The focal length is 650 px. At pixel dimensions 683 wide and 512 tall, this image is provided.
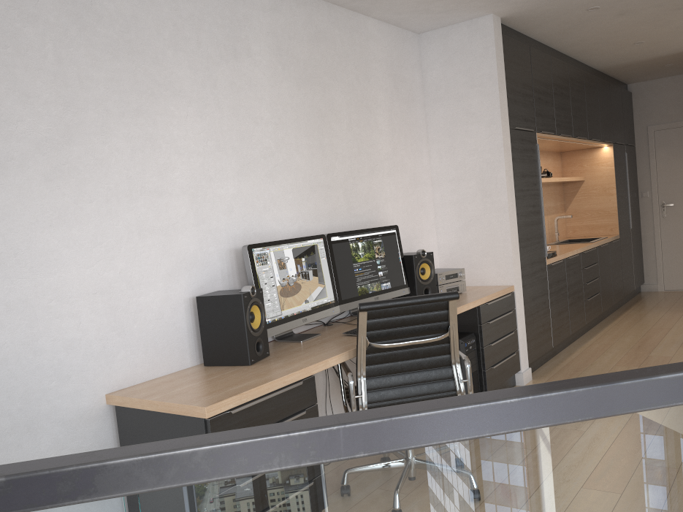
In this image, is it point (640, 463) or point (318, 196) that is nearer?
point (640, 463)

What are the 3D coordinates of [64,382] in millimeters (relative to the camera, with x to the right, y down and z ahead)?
(-1069, 488, 2508)

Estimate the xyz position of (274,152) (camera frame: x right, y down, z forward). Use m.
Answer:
(-0.37, -0.57, 3.56)

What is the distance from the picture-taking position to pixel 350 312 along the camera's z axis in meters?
4.05

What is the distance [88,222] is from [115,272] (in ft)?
0.78

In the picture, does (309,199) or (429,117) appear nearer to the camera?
(309,199)

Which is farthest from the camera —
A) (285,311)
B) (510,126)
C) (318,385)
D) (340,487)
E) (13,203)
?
(510,126)

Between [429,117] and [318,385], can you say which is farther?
[429,117]

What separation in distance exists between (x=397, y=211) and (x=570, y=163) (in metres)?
3.92

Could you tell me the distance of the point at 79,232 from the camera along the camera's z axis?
2589 millimetres

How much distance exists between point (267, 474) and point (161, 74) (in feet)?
8.12

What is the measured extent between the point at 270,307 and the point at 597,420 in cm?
237

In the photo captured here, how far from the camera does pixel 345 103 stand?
4.13 metres

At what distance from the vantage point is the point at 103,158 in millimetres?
2693

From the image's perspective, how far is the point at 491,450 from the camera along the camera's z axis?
919 millimetres

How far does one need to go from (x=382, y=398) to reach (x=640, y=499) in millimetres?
2042

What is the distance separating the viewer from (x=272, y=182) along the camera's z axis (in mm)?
3531

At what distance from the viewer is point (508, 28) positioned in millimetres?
5002

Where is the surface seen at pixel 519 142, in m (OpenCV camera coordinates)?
(1.35, -0.87, 4.94)

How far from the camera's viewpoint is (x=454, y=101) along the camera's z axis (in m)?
4.85

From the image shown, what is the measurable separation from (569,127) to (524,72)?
116 cm

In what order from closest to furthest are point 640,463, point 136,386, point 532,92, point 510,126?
point 640,463 → point 136,386 → point 510,126 → point 532,92

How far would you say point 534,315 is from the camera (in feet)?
16.5
